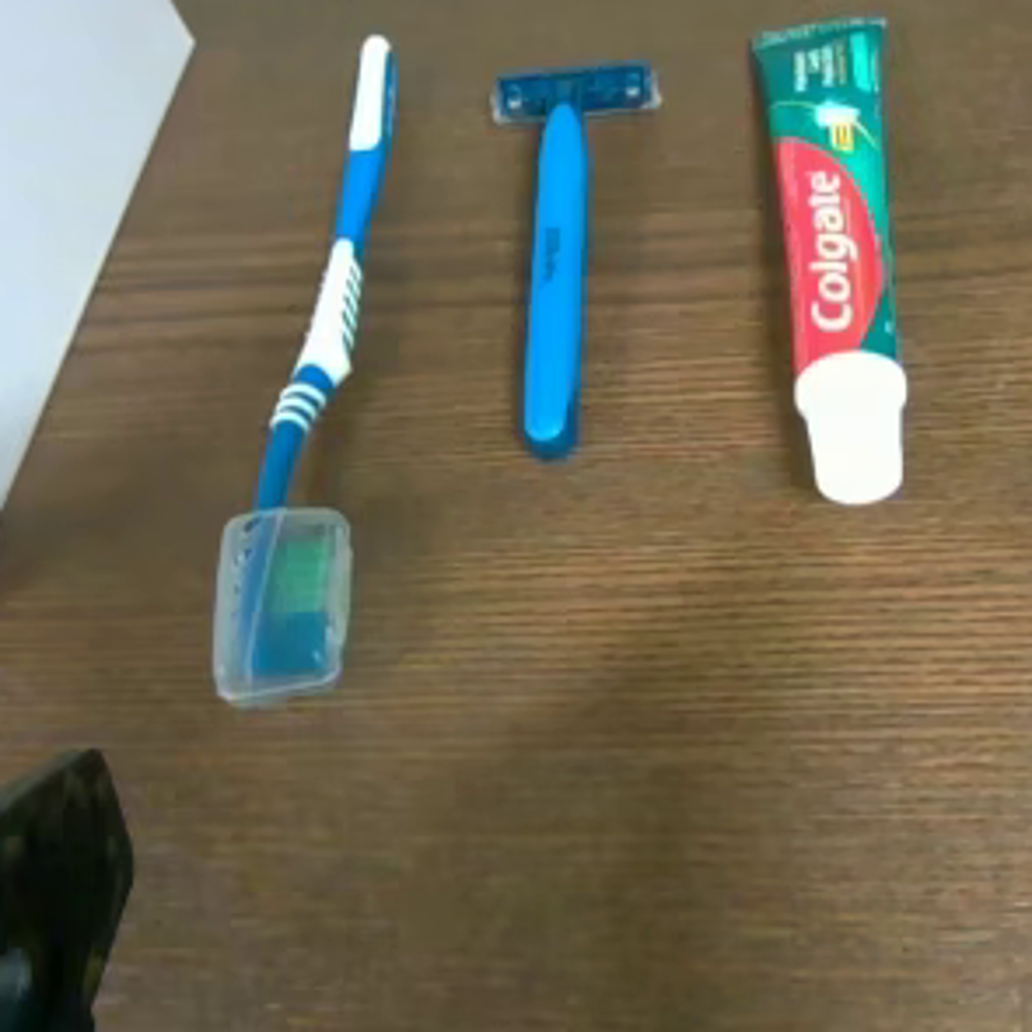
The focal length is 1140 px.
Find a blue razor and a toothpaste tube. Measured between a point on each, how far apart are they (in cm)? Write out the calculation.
Blue razor: pixel (557, 99), depth ~ 29.9 cm
Toothpaste tube: pixel (813, 57), depth ~ 28.4 cm
Offset across the image ~ 6.6 cm
Depth offset = 29.9 - 28.4 = 1.5 cm
Distance = sqrt(offset across the image**2 + depth offset**2) = sqrt(6.6**2 + 1.5**2) = 6.8 cm
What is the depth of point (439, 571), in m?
0.229
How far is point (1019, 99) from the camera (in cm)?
28.4
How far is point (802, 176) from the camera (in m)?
0.255
